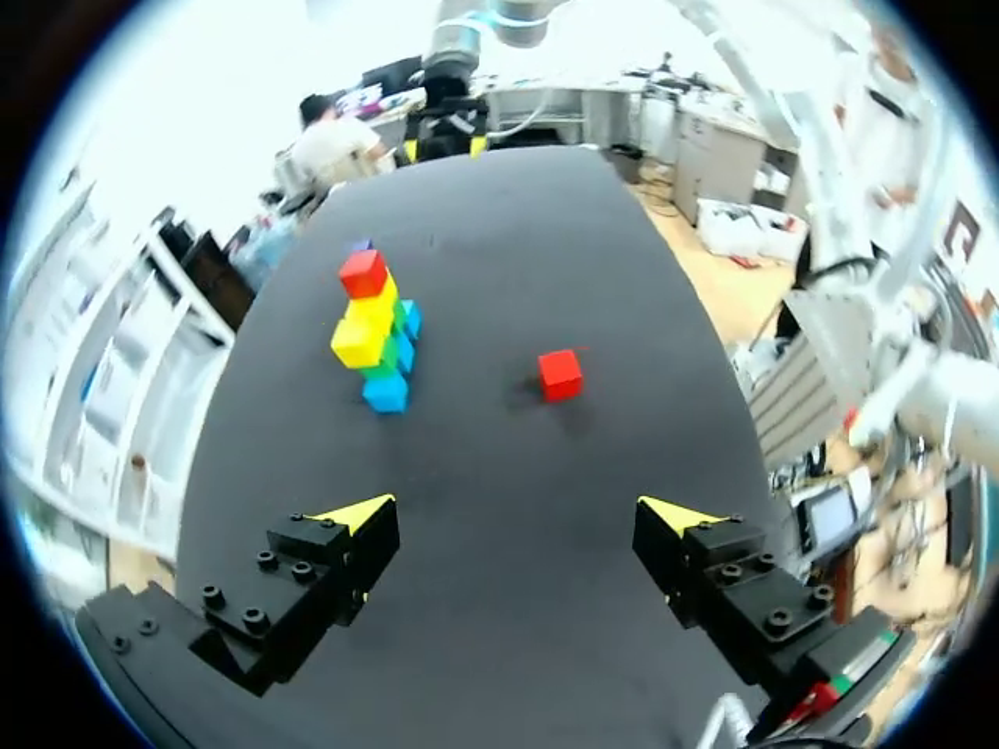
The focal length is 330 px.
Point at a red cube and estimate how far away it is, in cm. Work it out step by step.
Position in the image: (559, 365)
Edge pixels: (554, 351), (566, 398)
Size in the image = sqrt((566 - 554)**2 + (398 - 351)**2) = 49 px
True size ~ 4.2 cm
Depth = focal length * true size / size in the image = 330 * 4.2 / 49 = 28.3 cm
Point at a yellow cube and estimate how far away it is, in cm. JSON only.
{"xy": [359, 344], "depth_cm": 23.8}
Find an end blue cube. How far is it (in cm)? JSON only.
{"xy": [386, 394], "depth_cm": 27.9}
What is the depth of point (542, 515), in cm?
24.0
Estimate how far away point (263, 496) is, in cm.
25.8
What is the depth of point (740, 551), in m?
0.060
